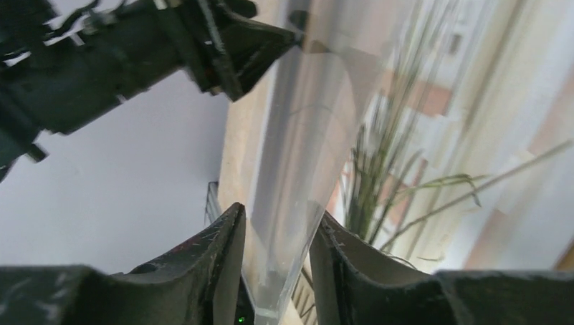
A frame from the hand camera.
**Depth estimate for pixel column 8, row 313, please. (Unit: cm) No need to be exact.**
3 centimetres.

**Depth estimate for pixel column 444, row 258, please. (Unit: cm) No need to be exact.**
16 centimetres.

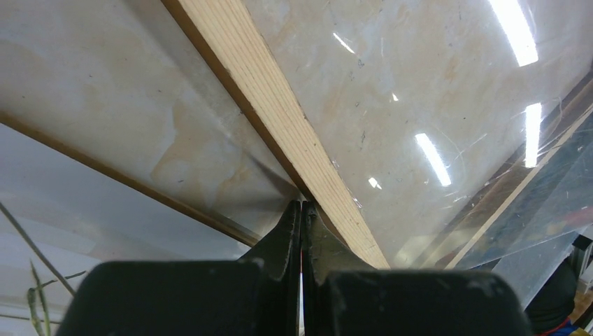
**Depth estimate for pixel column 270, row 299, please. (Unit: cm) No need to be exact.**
5 centimetres.

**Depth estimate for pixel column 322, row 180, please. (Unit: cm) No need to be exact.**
14 centimetres.

